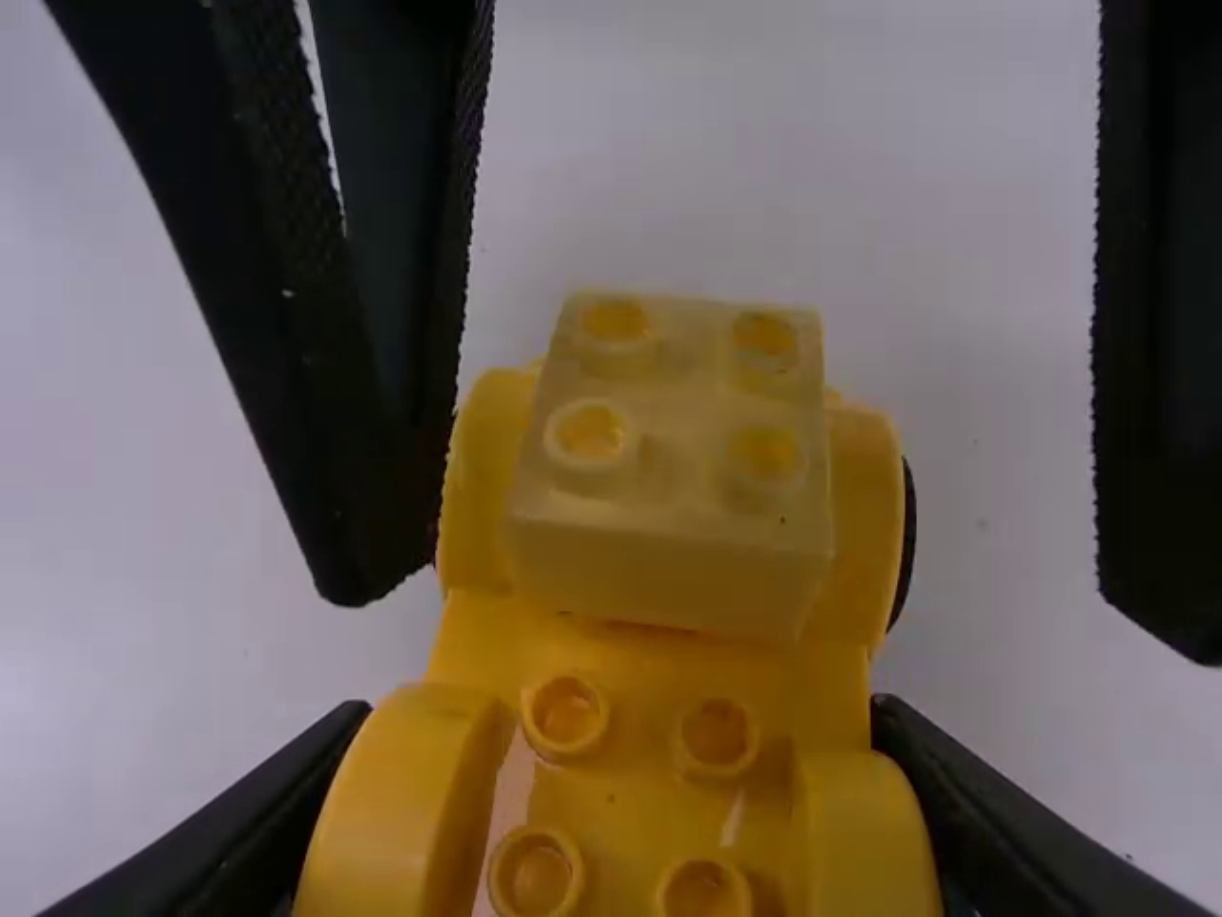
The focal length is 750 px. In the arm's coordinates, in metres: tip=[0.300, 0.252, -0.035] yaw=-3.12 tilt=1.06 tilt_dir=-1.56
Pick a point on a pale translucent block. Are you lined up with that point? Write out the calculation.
Pale translucent block: at (674, 469)
Going straight down, the gripper lands at: (618, 741)
Gap right in the image ≈ 0.006 m
Gap up in the image ≈ 0.018 m
Image right, in the arm's axes = (cos(yaw), sin(yaw)) = (cos(-3.12), sin(-3.12)) = (-1.000, -0.022)
Image up, in the arm's axes = (-sin(yaw), cos(yaw)) = (0.022, -1.000)
Move = gap right × image right + gap up × image up = 0.006 × (-1.000, -0.022) + 0.018 × (0.022, -1.000) = (-0.006, -0.018) m
New position = tip + move = (0.300, 0.252) + (-0.006, -0.018) = (0.294, 0.234) m
Distance to move = √((-0.006)² + (-0.018)²) = 0.019 m
Lined up (within 0.02 m)? 0.019 < 0.02, so yes
